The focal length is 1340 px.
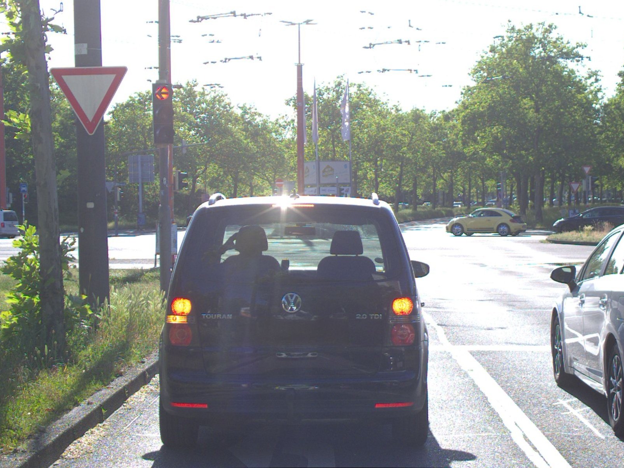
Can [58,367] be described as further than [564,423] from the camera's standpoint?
Yes

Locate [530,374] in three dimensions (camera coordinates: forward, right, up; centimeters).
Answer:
(1259, 207, -132)

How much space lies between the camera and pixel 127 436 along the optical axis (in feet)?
30.0

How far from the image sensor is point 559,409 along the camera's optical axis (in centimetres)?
1043

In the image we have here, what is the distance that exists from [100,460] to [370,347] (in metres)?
1.84

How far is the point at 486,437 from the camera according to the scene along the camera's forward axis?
9.21 meters

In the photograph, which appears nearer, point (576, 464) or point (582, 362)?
point (576, 464)

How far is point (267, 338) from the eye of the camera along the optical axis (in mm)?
8017

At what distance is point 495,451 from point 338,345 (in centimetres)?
139

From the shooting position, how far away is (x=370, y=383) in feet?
26.1

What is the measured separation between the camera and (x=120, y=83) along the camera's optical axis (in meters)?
14.6

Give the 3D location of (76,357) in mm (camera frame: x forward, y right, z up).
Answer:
(12177, -2142, -1117)

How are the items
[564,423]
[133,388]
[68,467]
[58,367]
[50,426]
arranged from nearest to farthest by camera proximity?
[68,467] → [50,426] → [564,423] → [133,388] → [58,367]

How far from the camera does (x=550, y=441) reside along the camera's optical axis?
887 cm

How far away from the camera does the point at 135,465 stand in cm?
816

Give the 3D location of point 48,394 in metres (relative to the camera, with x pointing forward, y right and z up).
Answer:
(9.78, -1.92, -1.16)

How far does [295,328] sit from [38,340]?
14.3 ft

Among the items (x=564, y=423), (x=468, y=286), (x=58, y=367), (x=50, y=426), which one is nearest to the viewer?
(x=50, y=426)

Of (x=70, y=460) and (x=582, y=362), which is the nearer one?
(x=70, y=460)

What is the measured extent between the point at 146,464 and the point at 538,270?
92.7 ft

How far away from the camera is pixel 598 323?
10073 mm

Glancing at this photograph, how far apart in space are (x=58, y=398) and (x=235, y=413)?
222cm

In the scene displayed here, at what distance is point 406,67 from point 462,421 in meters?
27.4
